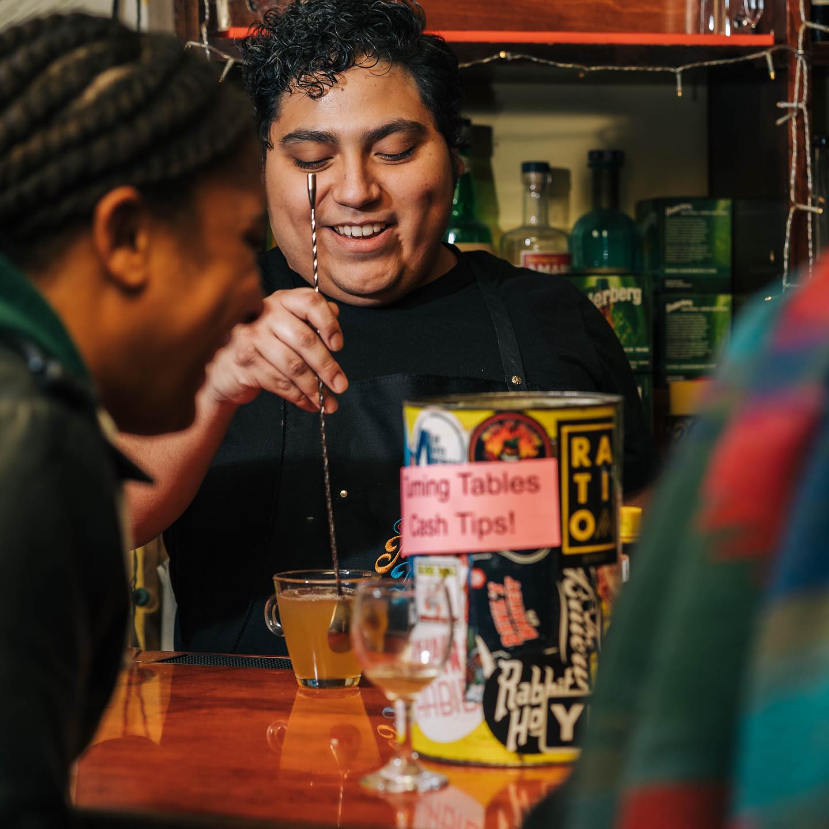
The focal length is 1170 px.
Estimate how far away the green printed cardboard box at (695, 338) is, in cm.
219.3
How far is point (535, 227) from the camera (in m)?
2.236
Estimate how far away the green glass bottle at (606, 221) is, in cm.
224.4
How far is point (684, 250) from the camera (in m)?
2.188
